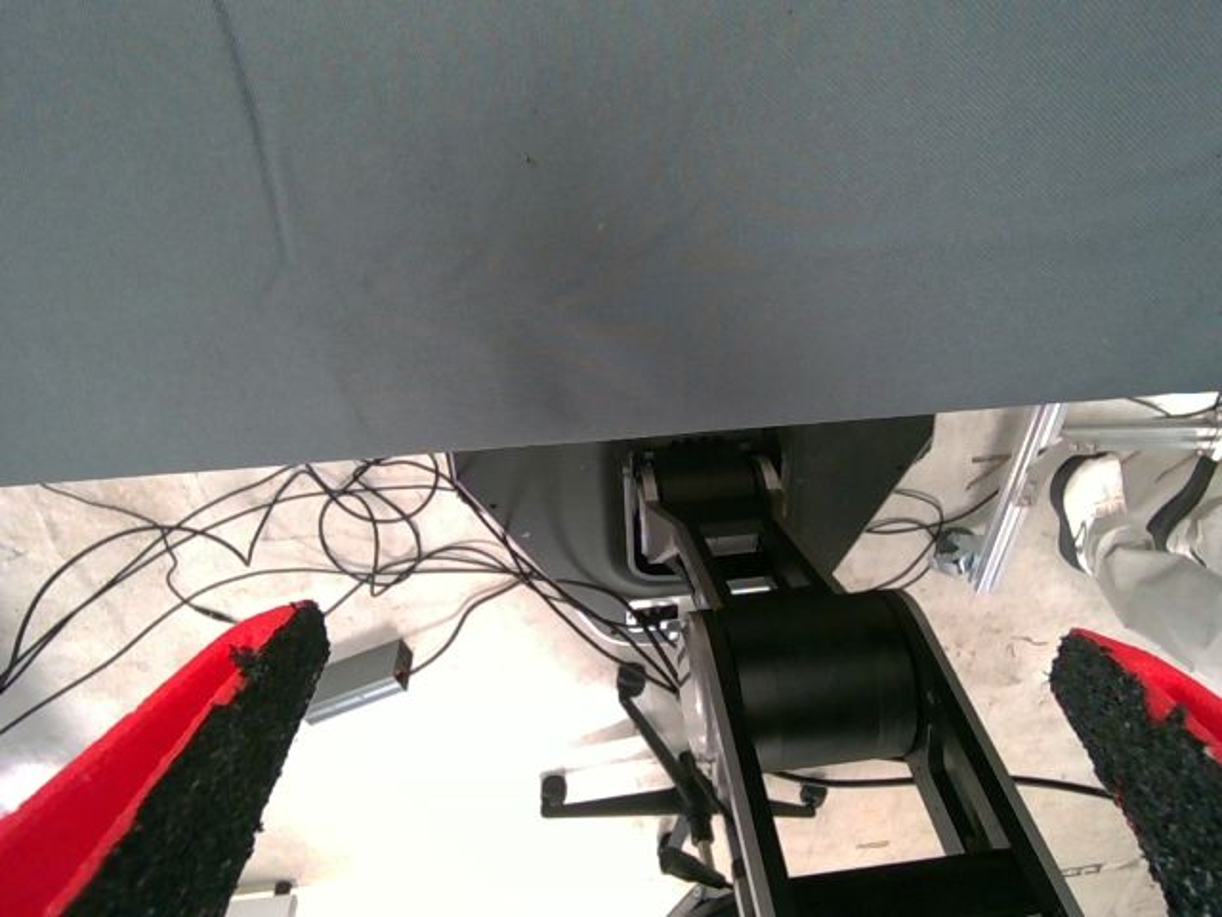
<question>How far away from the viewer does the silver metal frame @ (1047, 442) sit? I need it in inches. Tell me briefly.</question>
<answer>Roughly 46.7 inches from the viewpoint.</answer>
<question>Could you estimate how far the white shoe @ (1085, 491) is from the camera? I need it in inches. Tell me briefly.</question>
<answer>Close to 48.6 inches.</answer>
